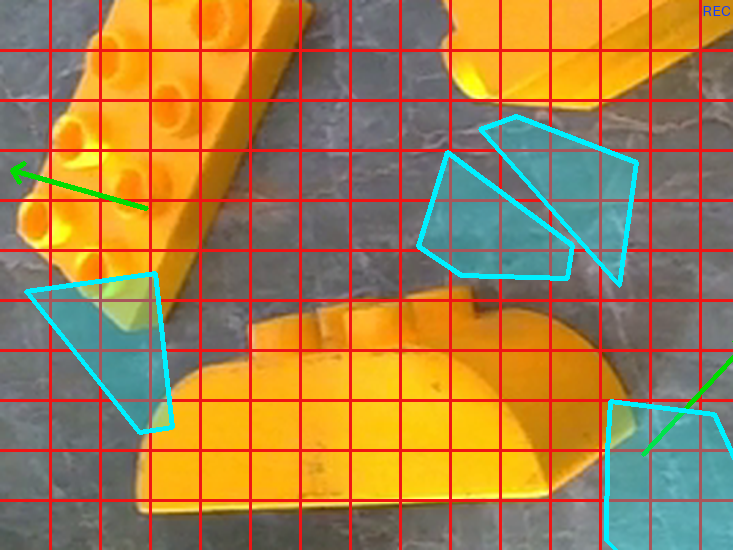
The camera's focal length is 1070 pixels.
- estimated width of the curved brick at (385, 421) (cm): 2.5
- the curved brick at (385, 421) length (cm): 6.4
